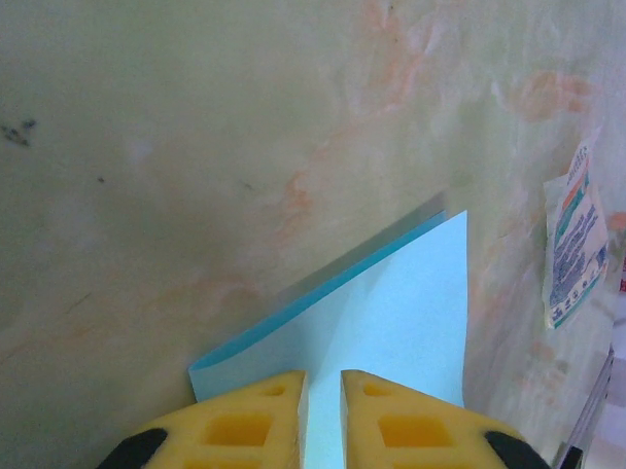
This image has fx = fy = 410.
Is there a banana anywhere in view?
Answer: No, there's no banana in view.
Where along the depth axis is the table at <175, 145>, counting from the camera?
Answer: Looks like 2.6 in.
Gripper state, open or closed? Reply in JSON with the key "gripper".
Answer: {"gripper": "open"}
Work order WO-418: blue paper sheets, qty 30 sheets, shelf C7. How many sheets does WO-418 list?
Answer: WO-418 lists 30 sheets.
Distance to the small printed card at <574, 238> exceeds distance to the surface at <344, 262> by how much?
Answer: My estimate is 5.9 in.
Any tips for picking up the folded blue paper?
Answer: Pinch it lightly by an edge and lift slowly so it doesn't crease or tear.
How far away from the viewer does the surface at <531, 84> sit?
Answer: 7.0 in or so.
